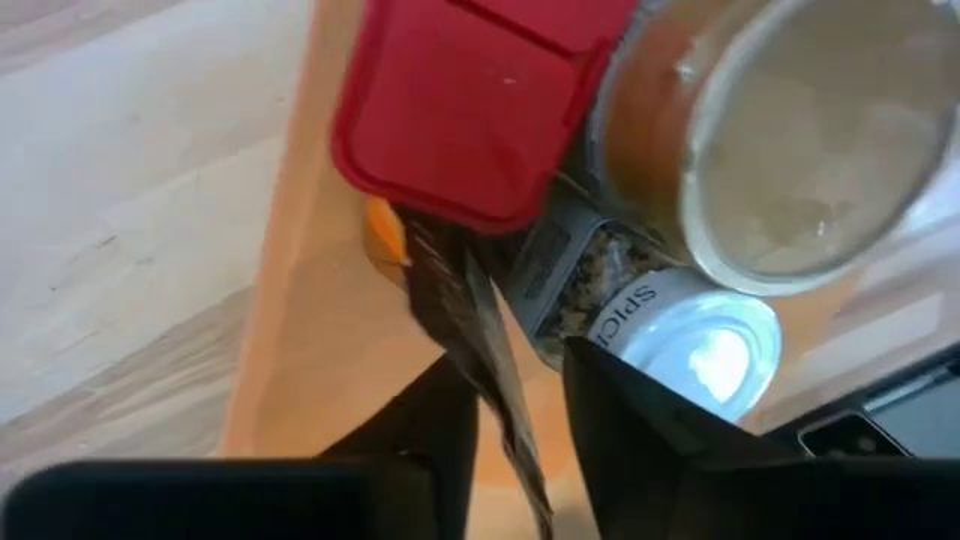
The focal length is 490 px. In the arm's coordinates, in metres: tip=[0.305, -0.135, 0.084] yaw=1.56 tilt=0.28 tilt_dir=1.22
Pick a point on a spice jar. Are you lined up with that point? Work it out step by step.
Spice jar: at (659, 314)
Spot straight below the gripper: (445, 221)
Gap right in the image ≈ 0.023 m
Gap up in the image ≈ 0.015 m, ignoring height (the point only appears below the landing spot because of the viewpoint)
Image right, in the arm's axes = (cos(yaw), sin(yaw)) = (cos(1.56), sin(1.56)) = (0.011, 1.000)
Image up, in the arm's axes = (-sin(yaw), cos(yaw)) = (-1.000, 0.011)
Move = gap right · image right + gap up · image up = 0.023 · (0.011, 1.000) + 0.015 · (-1.000, 0.011) = (-0.015, 0.023) m
Goal = tip + move = (0.305, -0.135) + (-0.015, 0.023) = (0.290, -0.112) m
Length of the move = √((-0.015)² + 0.023²) = 0.027 m
Lined up (within 0.02 m)? 0.027 ≥ 0.02, so no
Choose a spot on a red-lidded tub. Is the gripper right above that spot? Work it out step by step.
Red-lidded tub: at (467, 104)
Spot straight below the gripper: (445, 221)
Gap right in the image ≈ -0.010 m, ignoring height (the point only appears right of the landing spot because of the viewpoint)
Gap up in the image ≈ 0.053 m
Image right, in the arm's axes = (cos(yaw), sin(yaw)) = (cos(1.56), sin(1.56)) = (0.011, 1.000)
Image up, in the arm's axes = (-sin(yaw), cos(yaw)) = (-1.000, 0.011)
Move = gap right · image right + gap up · image up = -0.010 · (0.011, 1.000) + 0.053 · (-1.000, 0.011) = (-0.053, -0.009) m
Goal = tip + move = (0.305, -0.135) + (-0.053, -0.009) = (0.252, -0.144) m
Length of the move = √((-0.053)² + (-0.009)²) = 0.054 m
Lined up (within 0.02 m)? 0.054 ≥ 0.02, so no
